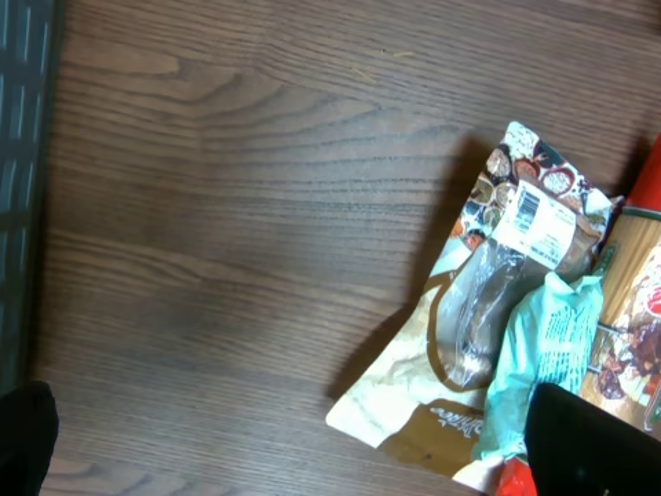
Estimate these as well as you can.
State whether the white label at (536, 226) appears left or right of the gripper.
right

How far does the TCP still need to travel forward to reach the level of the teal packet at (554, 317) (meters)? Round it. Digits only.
0.15

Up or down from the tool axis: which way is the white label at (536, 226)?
down

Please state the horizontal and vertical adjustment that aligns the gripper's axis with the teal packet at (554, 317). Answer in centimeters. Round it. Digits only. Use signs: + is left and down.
[-16, 8]

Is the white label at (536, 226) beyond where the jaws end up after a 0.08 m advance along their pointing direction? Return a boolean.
True

